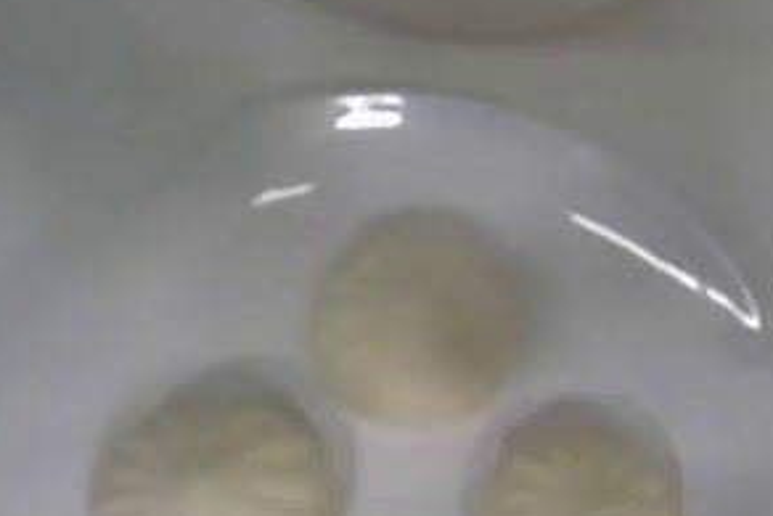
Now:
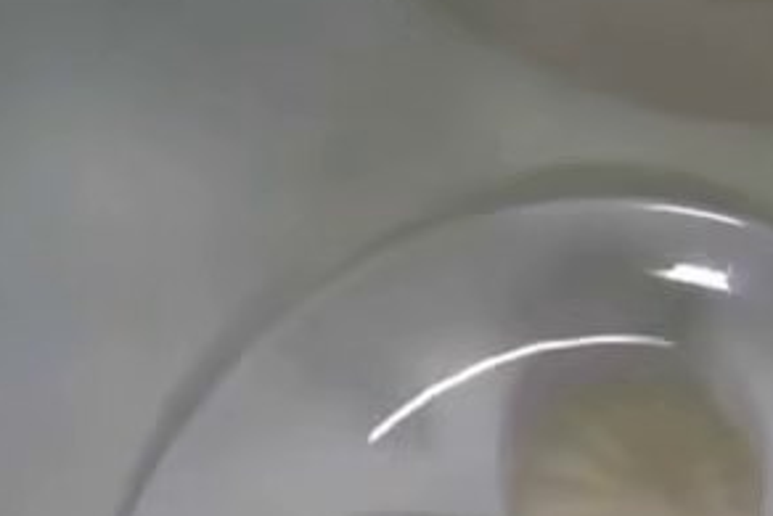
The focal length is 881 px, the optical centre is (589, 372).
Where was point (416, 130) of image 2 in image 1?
[209, 55]
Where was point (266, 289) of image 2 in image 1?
[79, 187]
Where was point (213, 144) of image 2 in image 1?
[22, 69]
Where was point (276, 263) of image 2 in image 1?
[87, 165]
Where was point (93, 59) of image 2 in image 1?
out of view
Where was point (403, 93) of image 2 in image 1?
[195, 26]
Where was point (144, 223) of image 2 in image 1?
out of view
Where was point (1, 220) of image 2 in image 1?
out of view
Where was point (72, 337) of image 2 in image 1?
out of view
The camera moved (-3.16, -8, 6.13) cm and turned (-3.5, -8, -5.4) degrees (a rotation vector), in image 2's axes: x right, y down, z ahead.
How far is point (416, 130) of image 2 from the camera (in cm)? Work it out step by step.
Same point in image 1: (209, 55)
Lens distortion: small
Without the rotation = (209, 55) rotated by (3.5, 8, 5.4) degrees = (373, -19)
Disparity in y = -19 − 130 = -149 px
Pixels from centre = -19 − 372 = -391 px
Depth = (focal length × move down − pixels from centre × move ahead) / disparity = (881 × (-8) − (-391) × 6.13) / (-149) = (-7048 − (-2396.83)) / (-149) = -4651.17 / (-149) = 31.2 cm
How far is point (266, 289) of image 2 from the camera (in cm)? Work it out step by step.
Same point in image 1: (79, 187)
Lens distortion: small
Without the rotation = (79, 187) rotated by (3.5, 8, 5.4) degrees = (246, 105)
Disparity in y = 105 − 289 = -184 px
Pixels from centre = 105 − 372 = -267 px
Depth = (focal length × move down − pixels from centre × move ahead) / disparity = (881 × (-8) − (-267) × 6.13) / (-184) = (-7048 − (-1636.71)) / (-184) = -5411.29 / (-184) = 29.4 cm
